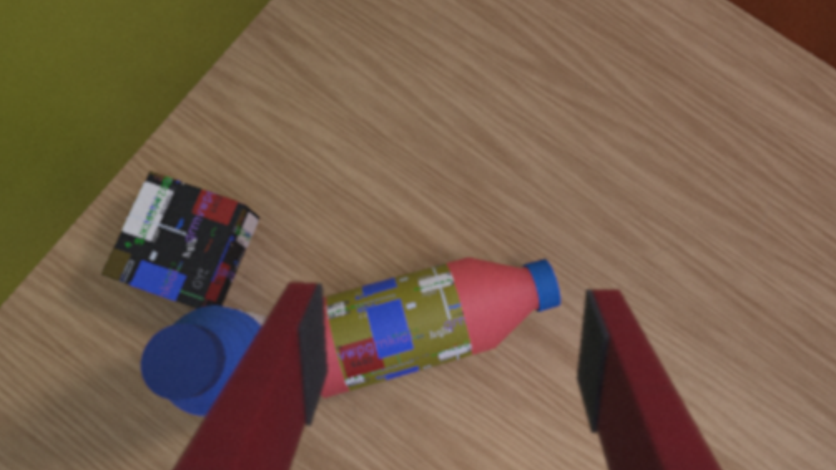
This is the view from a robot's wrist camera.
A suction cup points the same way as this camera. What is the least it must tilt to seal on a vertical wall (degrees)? 80
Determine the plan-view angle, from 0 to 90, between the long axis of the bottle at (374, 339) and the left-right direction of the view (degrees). 15
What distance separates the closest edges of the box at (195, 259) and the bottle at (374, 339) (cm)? 5.1
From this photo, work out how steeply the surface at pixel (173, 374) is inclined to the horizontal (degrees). 0
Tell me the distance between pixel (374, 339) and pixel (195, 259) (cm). 11.5
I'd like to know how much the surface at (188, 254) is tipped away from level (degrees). 0
